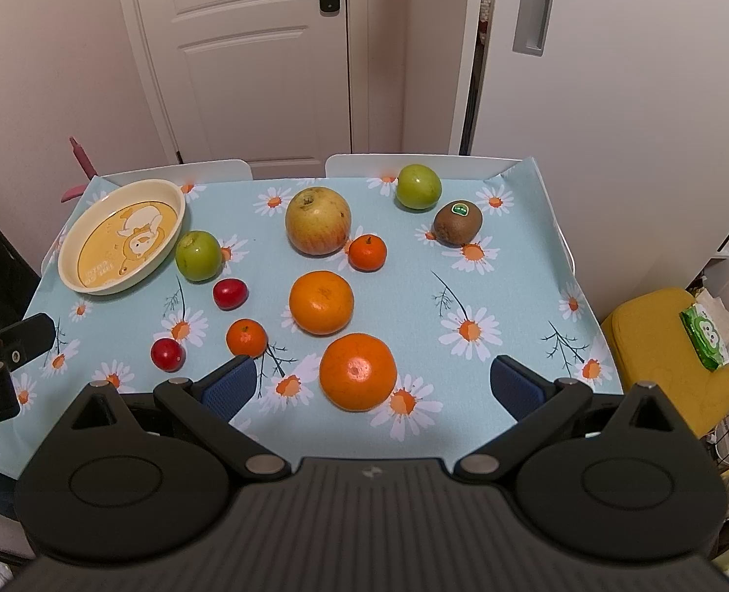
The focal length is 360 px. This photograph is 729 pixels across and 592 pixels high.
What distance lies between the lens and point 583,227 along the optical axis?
64.6cm

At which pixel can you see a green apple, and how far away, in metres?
(199, 255), 0.348 metres

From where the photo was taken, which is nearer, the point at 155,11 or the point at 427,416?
the point at 427,416

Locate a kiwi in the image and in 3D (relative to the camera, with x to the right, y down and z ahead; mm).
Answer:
[457,223], at (100, -78, 381)

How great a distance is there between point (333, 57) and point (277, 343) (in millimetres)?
1127

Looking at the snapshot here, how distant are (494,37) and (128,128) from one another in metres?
1.298

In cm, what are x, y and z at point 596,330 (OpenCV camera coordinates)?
(23.1, 3.8, 31.1)

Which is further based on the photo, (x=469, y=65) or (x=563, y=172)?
(x=563, y=172)

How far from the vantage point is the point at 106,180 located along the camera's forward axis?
1.485ft

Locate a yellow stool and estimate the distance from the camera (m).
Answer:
[669,357], 0.647 m

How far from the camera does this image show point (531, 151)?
1.670 feet

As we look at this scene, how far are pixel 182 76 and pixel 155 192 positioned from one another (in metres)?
1.005

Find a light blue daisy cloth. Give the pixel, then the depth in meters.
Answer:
(488, 284), 0.373 meters

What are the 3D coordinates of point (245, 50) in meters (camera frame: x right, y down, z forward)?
(-0.427, -0.856, 1.022)

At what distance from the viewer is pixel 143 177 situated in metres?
0.458

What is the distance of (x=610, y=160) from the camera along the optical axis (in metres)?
0.507

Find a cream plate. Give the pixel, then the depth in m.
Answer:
[179,206], 0.409 m

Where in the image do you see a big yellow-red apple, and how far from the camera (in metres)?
(318, 220), 0.360 metres

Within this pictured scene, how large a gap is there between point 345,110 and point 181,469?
1.392m

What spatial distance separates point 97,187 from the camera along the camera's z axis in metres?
0.437

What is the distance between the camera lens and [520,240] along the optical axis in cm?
40.8

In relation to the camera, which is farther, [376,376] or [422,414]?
[422,414]

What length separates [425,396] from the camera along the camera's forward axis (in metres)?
0.304
